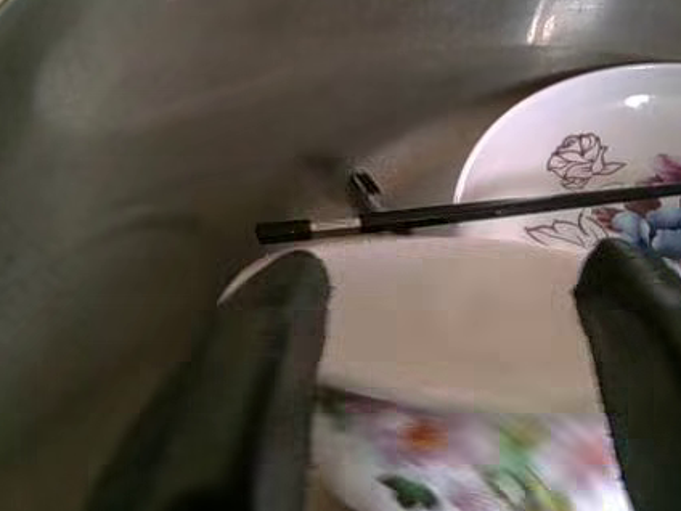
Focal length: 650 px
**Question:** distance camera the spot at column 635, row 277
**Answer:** 8cm

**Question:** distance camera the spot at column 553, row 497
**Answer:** 13cm

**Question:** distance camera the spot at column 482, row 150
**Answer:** 26cm

